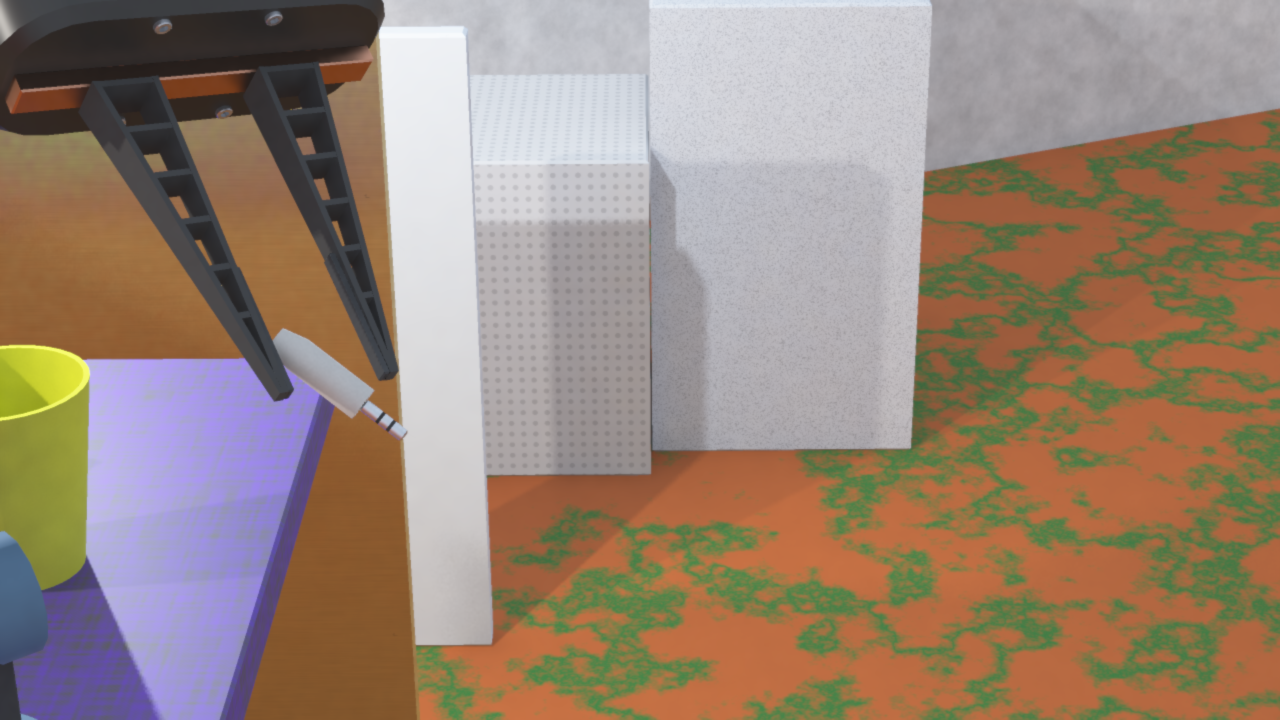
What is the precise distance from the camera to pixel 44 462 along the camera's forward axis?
108.3 cm

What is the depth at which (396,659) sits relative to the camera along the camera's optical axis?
1.718 m

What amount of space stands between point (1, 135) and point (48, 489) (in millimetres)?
521

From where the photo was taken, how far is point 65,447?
1.090 m

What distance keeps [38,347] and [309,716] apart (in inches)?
26.42

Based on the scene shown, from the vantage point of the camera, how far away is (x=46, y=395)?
1142mm

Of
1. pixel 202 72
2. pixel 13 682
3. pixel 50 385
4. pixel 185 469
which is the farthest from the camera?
pixel 185 469

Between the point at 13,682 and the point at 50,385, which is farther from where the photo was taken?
the point at 50,385

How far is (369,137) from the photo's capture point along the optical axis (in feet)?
5.049

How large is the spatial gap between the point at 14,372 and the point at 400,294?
1445 millimetres

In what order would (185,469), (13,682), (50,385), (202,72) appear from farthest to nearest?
(185,469)
(50,385)
(13,682)
(202,72)

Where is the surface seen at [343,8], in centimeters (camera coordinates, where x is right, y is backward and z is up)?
(-8.5, -63.1, 10.0)

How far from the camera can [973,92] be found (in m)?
4.328

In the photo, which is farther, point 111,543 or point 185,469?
point 185,469

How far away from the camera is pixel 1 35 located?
22.82 inches

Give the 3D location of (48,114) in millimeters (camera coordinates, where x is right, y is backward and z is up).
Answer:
(-163, -611, 68)

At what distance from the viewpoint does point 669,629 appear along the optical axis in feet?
9.248

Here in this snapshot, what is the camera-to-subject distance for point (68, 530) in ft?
3.655

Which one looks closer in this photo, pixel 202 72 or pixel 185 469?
pixel 202 72

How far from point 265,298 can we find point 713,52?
151.3cm

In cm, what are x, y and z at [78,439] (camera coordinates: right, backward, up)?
(-27.9, -109.9, -4.0)

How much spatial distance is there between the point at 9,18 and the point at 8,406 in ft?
1.966

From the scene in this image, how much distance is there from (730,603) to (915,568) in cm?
26.5
